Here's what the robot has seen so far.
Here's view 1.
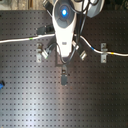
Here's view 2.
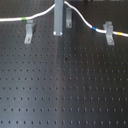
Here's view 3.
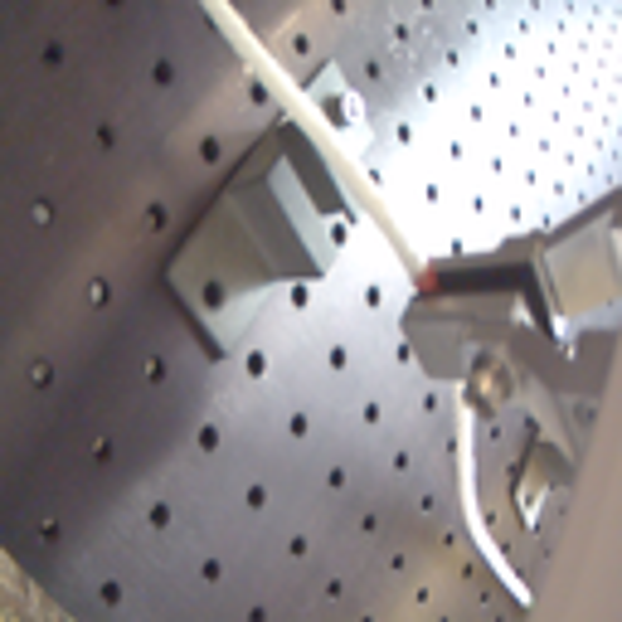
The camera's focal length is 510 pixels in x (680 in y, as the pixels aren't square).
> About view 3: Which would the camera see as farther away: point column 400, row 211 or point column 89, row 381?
The more distant is point column 400, row 211.
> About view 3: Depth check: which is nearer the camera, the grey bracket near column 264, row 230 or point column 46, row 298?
Point column 46, row 298, I think.
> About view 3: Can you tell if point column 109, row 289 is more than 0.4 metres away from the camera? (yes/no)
No.
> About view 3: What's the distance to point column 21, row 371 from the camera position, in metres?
Depth: 0.128 metres.
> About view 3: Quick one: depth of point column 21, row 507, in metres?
I'd say 0.128 metres.
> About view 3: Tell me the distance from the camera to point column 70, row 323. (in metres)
About 0.136 metres.
